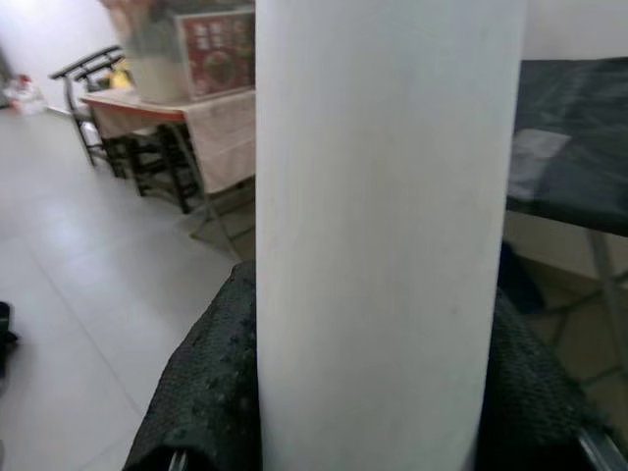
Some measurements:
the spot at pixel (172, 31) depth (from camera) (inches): 35
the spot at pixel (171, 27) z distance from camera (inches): 35
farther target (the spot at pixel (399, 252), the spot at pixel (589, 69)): spot at pixel (589, 69)
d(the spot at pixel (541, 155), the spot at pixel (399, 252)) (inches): 19
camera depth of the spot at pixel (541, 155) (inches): 18
